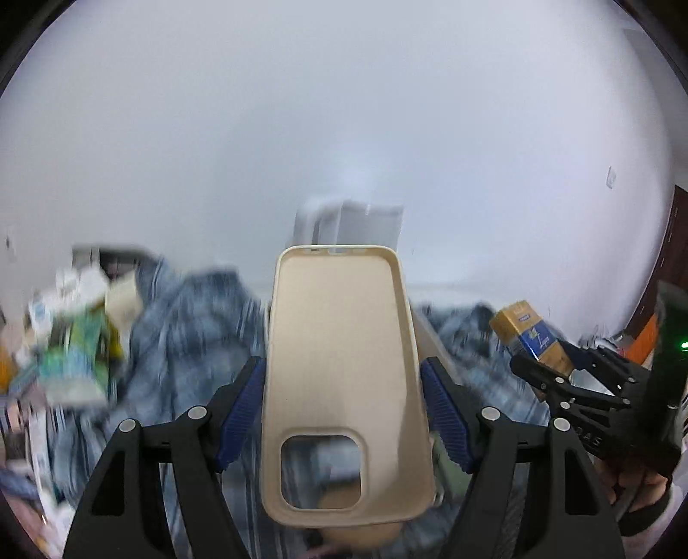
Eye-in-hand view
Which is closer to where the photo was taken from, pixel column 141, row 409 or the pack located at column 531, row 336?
The pack located at column 531, row 336
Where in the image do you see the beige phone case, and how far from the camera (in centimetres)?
column 339, row 323, 12.6cm
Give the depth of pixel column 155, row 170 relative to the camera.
35.2cm
